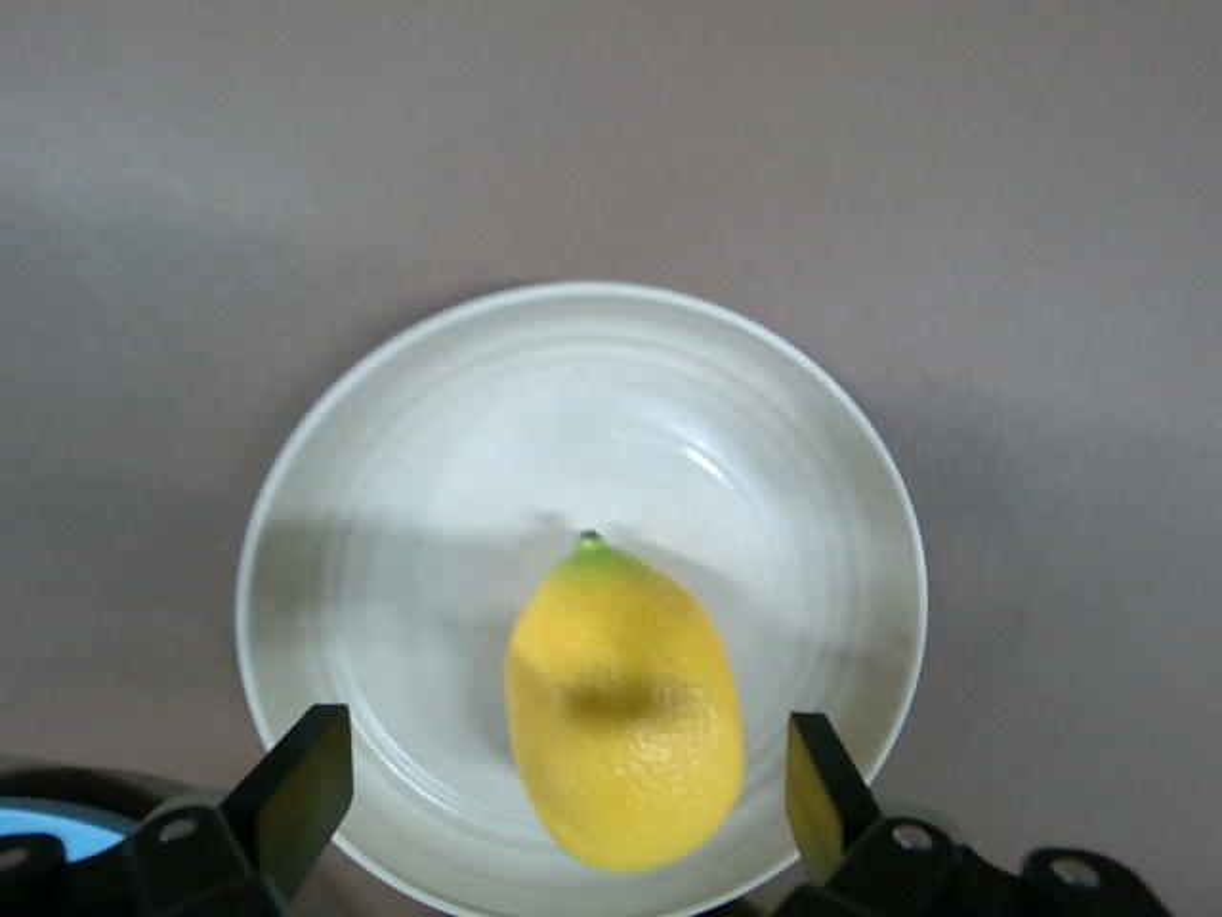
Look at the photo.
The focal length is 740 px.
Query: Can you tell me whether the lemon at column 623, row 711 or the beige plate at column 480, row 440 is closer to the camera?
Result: The lemon.
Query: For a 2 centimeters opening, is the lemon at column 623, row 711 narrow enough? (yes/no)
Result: No.
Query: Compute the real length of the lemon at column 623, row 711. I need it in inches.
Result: 3.5 inches.
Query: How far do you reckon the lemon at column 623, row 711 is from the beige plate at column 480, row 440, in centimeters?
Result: 8.7 centimeters.
